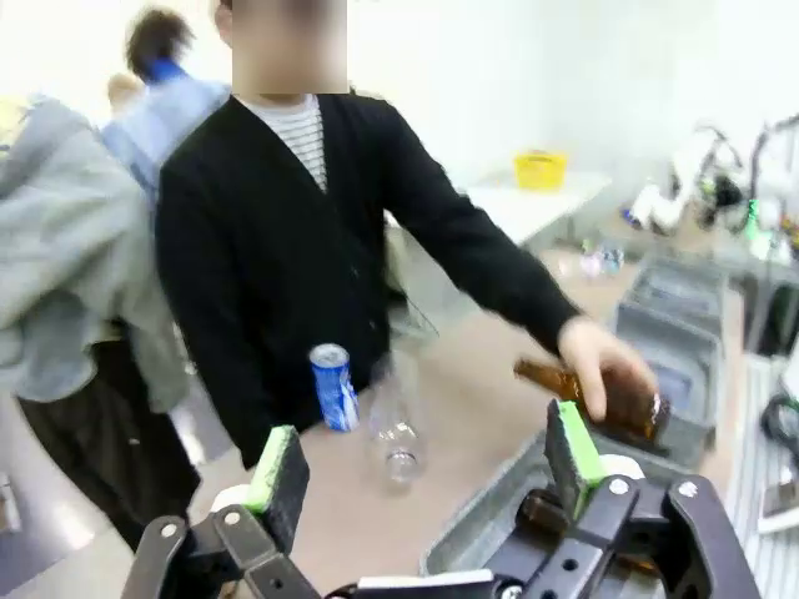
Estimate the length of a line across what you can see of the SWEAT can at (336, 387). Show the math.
Actual span ≈ 5.1 cm
Opposite edges: (317, 391), (351, 385)
Apparent span = √((351 − 317)² + (391 − 385)²) = 35 px
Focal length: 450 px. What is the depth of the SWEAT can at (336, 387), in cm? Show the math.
Depth = focal length × actual span / apparent span = 450 × 5.1 / 35 = 65.6 cm
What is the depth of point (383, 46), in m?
2.033
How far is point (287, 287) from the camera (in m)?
0.624
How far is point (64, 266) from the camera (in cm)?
48.9
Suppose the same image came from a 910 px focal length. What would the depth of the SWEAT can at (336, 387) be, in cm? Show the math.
Depth = focal length × actual span / apparent span = 910 × 5.1 / 35 = 132.6 cm
